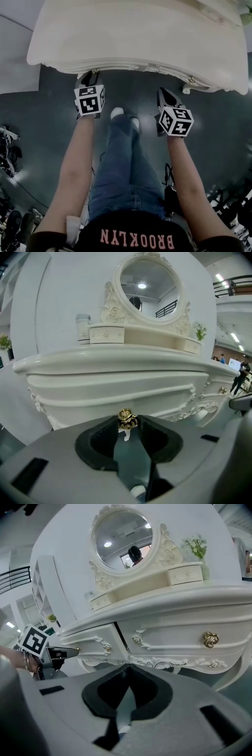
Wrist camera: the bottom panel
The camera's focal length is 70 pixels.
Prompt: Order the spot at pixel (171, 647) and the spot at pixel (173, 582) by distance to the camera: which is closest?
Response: The spot at pixel (171, 647)

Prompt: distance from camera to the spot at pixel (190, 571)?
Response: 212 mm

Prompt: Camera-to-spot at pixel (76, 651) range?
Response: 242 mm

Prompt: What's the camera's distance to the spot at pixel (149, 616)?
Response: 138 mm

